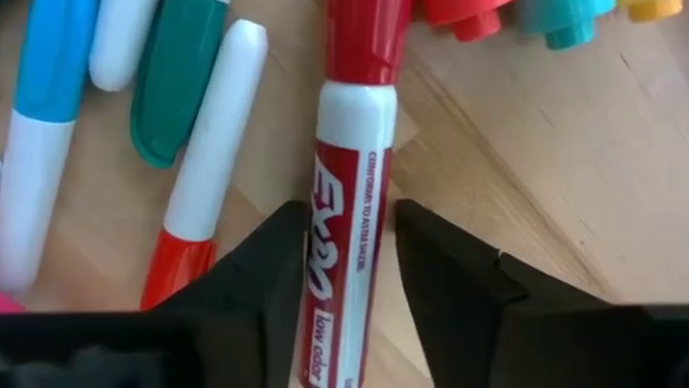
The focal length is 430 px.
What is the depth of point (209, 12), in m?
0.085
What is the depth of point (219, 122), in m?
0.092
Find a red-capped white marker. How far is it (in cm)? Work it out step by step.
Location: (352, 153)
Opposite edges: (315, 158), (391, 164)
Size in the image = √((391 − 315)² + (164 − 158)²) = 76 px
Real size ≈ 1.6 cm
Depth = focal length × real size ÷ size in the image = 430 × 1.6 ÷ 76 = 9.1 cm
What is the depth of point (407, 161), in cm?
10.5
